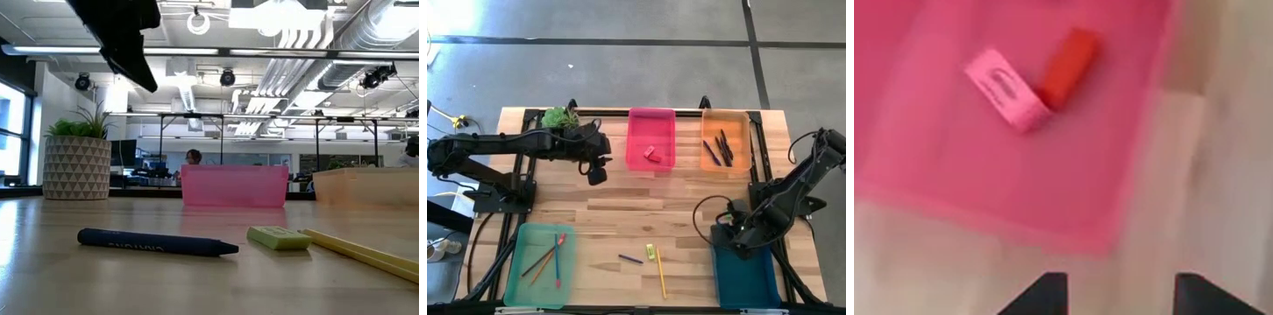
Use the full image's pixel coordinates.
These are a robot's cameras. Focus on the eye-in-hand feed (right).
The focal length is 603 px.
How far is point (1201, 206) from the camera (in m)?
0.307
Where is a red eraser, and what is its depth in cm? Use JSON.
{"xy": [1069, 62], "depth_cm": 33.7}
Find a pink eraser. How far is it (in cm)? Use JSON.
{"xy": [1003, 88], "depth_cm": 33.6}
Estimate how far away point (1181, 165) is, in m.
0.316
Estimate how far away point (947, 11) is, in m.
0.371
